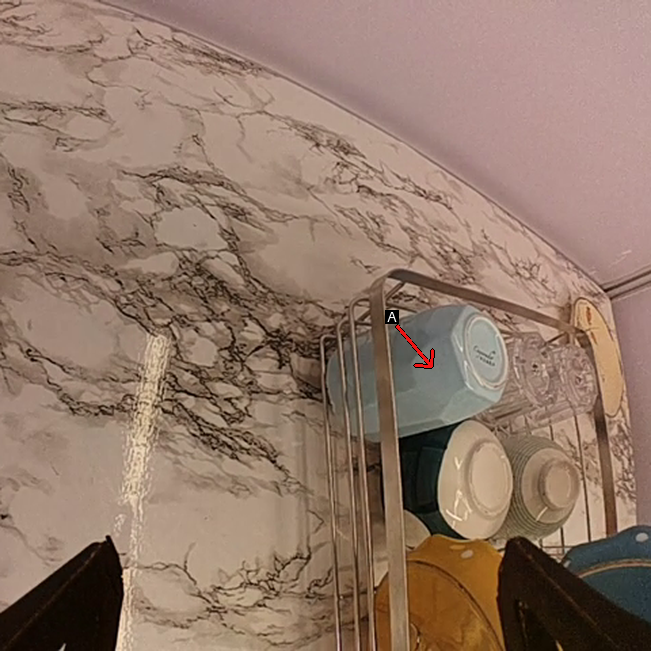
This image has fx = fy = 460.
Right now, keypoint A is 186 millimetres from the gripper tips.
